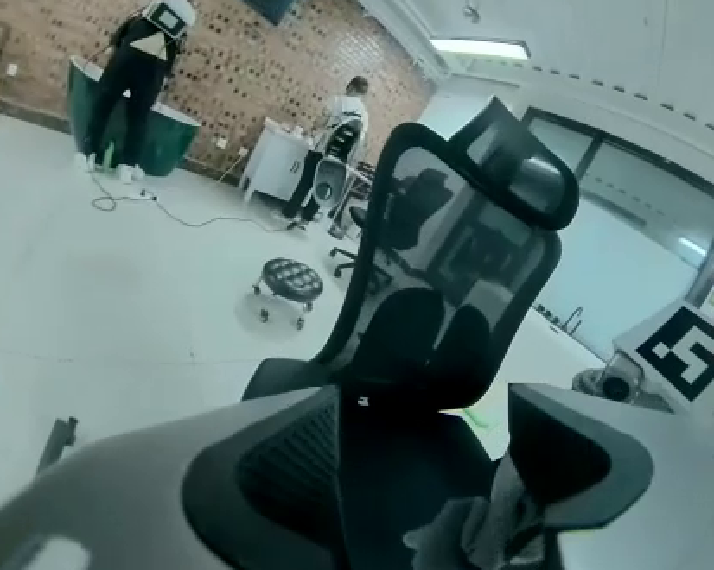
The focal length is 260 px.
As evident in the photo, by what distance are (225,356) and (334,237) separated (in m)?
2.233

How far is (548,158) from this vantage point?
45.2 cm

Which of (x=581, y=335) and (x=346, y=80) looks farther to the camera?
(x=346, y=80)

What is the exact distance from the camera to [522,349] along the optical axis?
5.839ft

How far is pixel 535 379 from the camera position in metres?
1.679

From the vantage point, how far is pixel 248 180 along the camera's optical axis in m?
2.939

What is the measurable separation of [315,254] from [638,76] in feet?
11.564

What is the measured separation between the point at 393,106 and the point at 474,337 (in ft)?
12.376

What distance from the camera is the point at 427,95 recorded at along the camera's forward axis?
3.322 m

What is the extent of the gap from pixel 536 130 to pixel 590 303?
2327 millimetres

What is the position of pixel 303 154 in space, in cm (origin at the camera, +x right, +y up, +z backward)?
(-63.6, 140.9, -273.2)

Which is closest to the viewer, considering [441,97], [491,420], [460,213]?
[460,213]

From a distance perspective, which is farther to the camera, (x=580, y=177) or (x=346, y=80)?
(x=346, y=80)

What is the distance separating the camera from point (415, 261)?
493 mm

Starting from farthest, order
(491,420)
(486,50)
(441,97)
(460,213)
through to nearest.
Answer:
(441,97)
(486,50)
(491,420)
(460,213)

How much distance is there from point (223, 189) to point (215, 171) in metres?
0.276

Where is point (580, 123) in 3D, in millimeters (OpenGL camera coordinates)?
(2554, 1955, -2019)

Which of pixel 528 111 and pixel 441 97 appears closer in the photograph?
pixel 528 111

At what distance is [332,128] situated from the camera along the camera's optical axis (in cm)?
246.0

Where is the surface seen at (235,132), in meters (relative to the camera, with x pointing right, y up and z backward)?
(-1.417, 1.636, -2.635)

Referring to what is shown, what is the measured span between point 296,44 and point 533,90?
281.3cm

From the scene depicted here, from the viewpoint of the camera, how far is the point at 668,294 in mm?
1384

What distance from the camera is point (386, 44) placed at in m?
2.582
